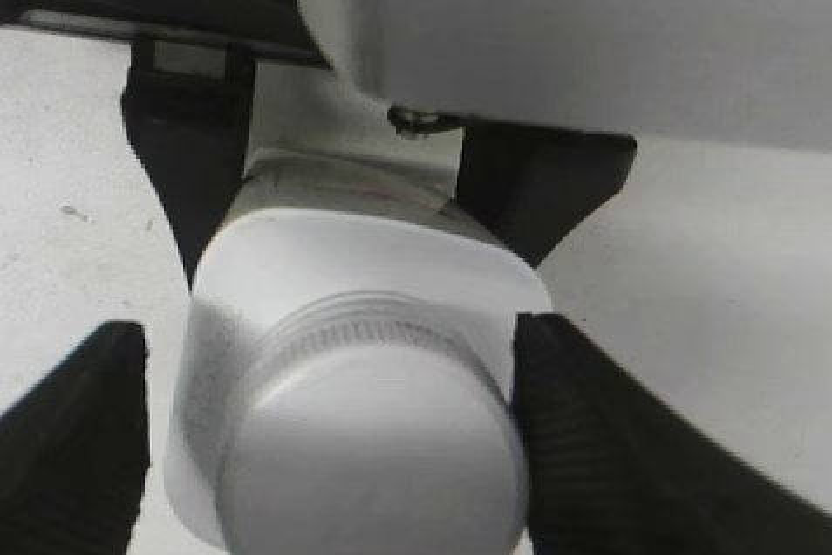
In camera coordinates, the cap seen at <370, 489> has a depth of ten centimetres.
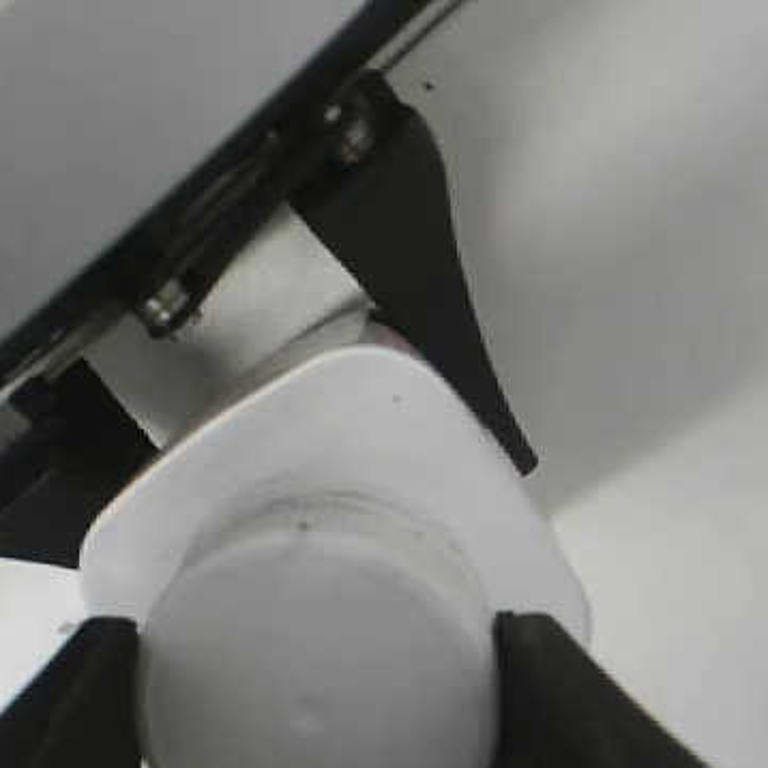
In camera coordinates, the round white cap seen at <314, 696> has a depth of eleven centimetres.
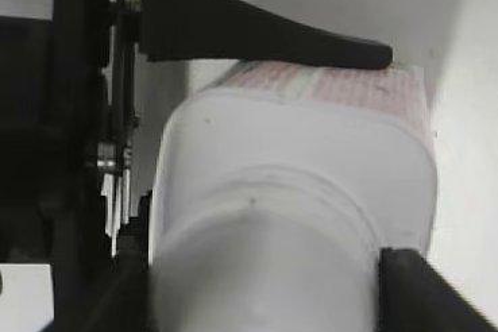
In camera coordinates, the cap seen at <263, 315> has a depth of eleven centimetres.
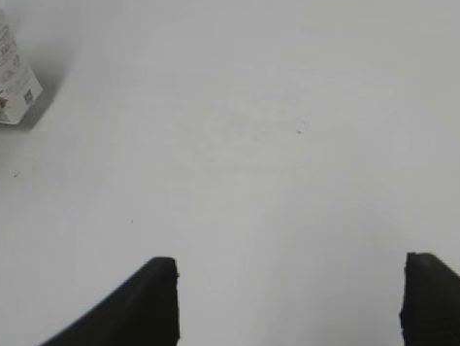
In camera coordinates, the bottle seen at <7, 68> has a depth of thirty-nine centimetres.
